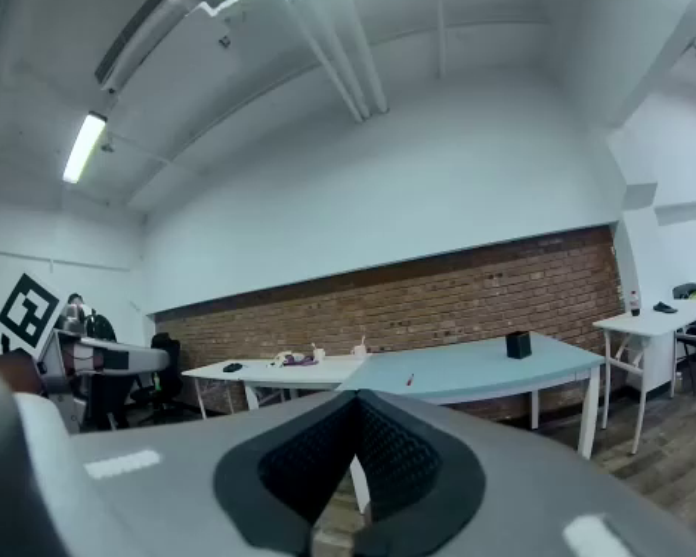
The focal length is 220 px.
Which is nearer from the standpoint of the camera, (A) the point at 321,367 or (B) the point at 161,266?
(A) the point at 321,367

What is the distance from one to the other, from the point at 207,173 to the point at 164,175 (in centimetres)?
81.3

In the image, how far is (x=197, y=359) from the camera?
2439 mm

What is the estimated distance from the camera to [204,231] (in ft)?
7.636

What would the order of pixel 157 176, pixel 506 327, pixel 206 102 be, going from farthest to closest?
pixel 157 176 → pixel 206 102 → pixel 506 327

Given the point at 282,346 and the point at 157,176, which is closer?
the point at 282,346

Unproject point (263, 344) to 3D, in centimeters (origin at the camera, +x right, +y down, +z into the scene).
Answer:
(-82.2, 64.4, 205.1)

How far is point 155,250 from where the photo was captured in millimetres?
2788

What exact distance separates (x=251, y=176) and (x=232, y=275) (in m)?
1.036

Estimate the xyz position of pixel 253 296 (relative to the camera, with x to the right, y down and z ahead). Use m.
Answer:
(-0.946, 0.175, 2.137)

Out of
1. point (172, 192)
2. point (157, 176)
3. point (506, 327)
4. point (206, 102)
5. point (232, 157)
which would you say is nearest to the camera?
point (506, 327)

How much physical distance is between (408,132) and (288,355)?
2010 millimetres

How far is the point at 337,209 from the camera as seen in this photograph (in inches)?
68.33

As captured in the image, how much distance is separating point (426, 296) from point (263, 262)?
1422mm

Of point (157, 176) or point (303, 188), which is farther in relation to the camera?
point (157, 176)

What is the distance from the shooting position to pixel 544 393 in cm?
116.3

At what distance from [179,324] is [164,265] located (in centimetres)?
85.2

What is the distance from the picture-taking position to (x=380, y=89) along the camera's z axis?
1427 mm

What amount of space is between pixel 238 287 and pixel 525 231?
7.949 feet

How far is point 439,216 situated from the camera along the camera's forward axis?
145.1cm

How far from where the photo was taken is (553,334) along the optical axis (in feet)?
3.958

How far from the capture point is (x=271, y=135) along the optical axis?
2.073m

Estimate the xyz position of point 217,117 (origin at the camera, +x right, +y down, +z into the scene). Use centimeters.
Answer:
(-131.6, -162.5, 180.1)
